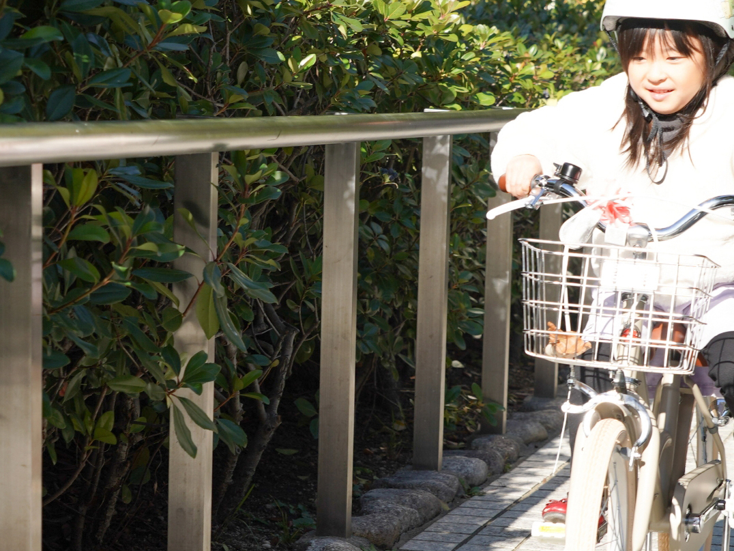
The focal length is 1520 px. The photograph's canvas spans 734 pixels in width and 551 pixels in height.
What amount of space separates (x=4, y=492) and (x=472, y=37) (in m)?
3.71

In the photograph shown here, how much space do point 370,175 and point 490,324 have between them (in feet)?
3.14

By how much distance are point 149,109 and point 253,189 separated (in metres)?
0.39

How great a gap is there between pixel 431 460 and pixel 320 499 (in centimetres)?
81

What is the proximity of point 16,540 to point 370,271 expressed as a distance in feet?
7.72

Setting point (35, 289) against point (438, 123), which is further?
point (438, 123)

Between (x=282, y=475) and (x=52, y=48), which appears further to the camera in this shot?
(x=282, y=475)

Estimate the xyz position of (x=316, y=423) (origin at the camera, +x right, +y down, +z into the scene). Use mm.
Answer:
(-175, 513, 5305)

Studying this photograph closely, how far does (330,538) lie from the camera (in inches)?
172

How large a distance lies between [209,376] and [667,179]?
47.4 inches

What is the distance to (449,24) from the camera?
5.77 metres

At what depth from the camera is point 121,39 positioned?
3.28 metres

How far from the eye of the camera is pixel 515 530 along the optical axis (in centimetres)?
474

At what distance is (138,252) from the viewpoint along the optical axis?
3160 mm

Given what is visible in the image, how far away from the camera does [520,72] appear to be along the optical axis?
21.0ft

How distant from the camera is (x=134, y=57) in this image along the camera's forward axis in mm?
3384

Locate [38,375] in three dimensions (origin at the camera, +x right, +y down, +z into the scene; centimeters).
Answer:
(-59, 18, 281)

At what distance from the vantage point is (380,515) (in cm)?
459

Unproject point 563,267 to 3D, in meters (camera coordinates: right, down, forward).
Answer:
(0.39, -0.01, 3.02)

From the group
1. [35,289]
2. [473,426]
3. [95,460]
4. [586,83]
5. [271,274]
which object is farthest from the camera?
[586,83]

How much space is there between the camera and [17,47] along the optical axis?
2899 mm

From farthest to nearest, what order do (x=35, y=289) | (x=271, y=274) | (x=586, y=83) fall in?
(x=586, y=83) → (x=271, y=274) → (x=35, y=289)

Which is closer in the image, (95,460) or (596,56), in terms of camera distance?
(95,460)
